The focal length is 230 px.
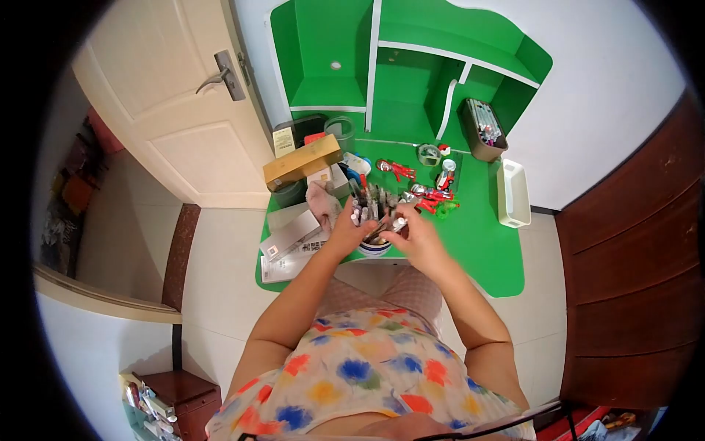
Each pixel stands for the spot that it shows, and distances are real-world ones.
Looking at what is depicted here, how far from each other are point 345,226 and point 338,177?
155 mm

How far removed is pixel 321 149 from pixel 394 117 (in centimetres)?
35.4

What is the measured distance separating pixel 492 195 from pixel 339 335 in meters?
0.564

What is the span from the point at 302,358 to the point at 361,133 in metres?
0.610

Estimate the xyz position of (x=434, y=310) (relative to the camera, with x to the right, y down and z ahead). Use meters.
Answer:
(0.183, 0.247, 0.627)

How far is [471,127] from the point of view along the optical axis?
63.6 centimetres

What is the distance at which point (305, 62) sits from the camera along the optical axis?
0.561 meters

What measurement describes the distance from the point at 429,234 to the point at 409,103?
54.4 centimetres

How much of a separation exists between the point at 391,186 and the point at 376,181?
0.043 meters

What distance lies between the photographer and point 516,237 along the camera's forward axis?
0.558 m

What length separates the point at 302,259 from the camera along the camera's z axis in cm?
48.0

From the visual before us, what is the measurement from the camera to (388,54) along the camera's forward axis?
1.765ft

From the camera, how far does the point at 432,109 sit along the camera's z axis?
2.281 ft

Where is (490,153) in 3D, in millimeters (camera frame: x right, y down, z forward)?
(363, -231, 603)

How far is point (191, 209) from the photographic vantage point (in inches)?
50.07

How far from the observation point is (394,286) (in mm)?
701

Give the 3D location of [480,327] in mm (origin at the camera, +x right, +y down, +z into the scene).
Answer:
(198, 183, 352)

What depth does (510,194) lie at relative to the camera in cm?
61.8
